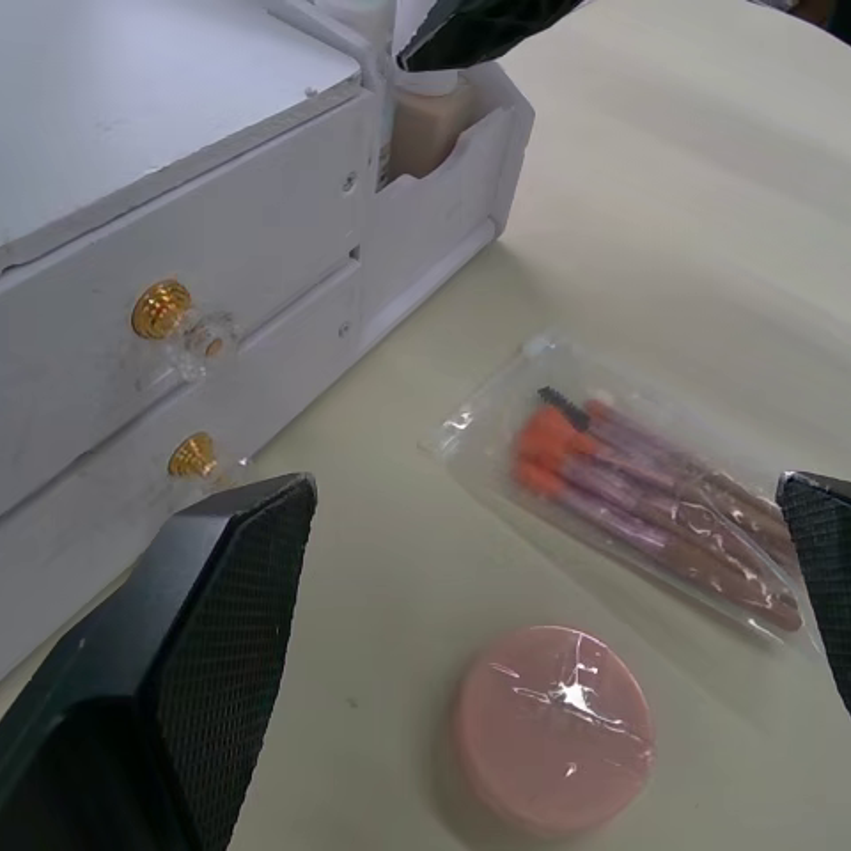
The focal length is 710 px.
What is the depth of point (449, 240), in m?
0.286
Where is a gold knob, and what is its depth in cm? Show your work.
Location: (160, 309)
Endpoints: (136, 333), (183, 287)
Apparent size = sqrt((183 - 136)^2 + (333 - 287)^2) = 66 px
Physical size ≈ 1.3 cm
Depth = focal length * physical size / apparent size = 710 * 1.3 / 66 = 14.0 cm
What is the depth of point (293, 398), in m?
0.222
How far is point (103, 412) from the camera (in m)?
0.145
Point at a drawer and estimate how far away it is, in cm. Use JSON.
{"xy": [34, 364], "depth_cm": 12.4}
